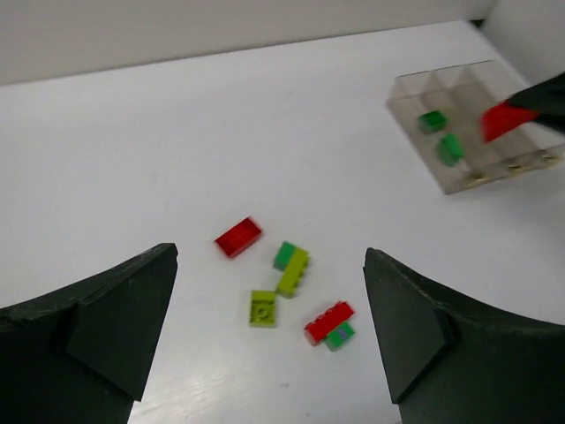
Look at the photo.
Based on the image, should the gripper go left or right to retreat from the yellow-green lego located at <298, 261>?
left
If only the gripper can move, must it move right to line up with the red lego located at <245, 233>? Yes or no?
no
would the gripper's fingertips end up short of the yellow-green lego located at <298, 261> after going 40 cm forward? Yes or no?
no
